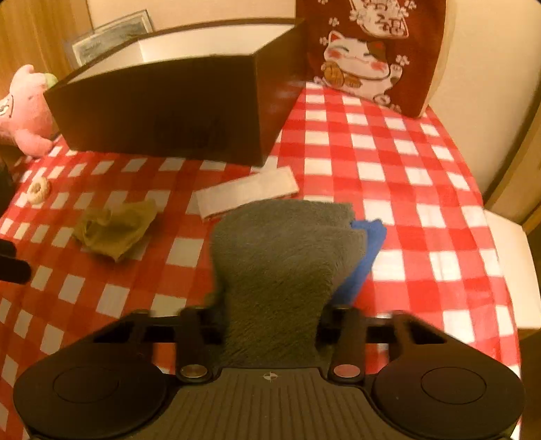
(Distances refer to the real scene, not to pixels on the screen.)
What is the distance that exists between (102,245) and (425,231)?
285mm

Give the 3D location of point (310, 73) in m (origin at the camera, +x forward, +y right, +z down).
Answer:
(0.382, 0.067, -0.243)

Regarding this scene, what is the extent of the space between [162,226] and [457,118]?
2.492 feet

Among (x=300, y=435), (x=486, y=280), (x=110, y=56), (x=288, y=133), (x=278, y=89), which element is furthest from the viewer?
(x=110, y=56)

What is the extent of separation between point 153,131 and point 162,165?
1.61 inches

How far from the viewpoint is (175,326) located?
77 mm

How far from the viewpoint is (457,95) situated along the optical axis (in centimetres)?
49.9

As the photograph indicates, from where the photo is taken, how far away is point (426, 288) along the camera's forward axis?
0.554ft

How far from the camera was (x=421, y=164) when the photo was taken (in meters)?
0.258

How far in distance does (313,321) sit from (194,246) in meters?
0.137

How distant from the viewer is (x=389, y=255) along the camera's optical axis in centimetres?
19.1

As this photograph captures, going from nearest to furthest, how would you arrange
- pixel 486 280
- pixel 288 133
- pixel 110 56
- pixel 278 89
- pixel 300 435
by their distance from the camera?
pixel 300 435
pixel 486 280
pixel 278 89
pixel 288 133
pixel 110 56

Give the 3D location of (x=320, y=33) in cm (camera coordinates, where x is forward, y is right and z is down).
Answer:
(31.8, 7.6, -28.6)

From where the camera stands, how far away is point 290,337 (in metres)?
0.093

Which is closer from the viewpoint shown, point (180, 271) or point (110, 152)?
point (180, 271)

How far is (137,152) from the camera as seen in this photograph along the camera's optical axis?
0.951 feet

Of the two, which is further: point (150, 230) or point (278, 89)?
point (278, 89)

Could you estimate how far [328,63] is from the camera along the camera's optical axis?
0.348m

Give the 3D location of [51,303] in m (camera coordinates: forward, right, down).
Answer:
(0.169, -0.206, 0.074)

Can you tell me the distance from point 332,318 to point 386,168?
21.2 centimetres

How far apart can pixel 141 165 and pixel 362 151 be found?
25.6 centimetres

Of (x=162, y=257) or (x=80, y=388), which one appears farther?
(x=162, y=257)

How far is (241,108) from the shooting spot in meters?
0.209
